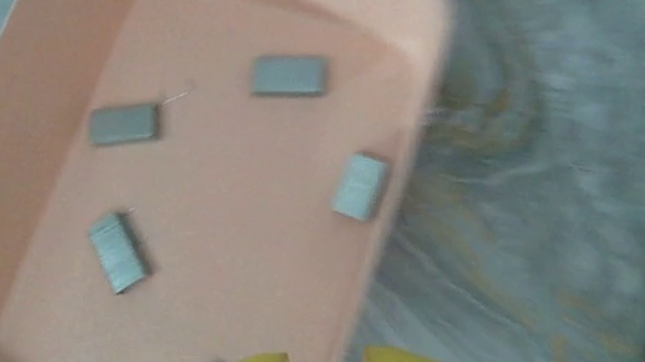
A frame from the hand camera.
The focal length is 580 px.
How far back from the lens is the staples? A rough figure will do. 0.20 m.
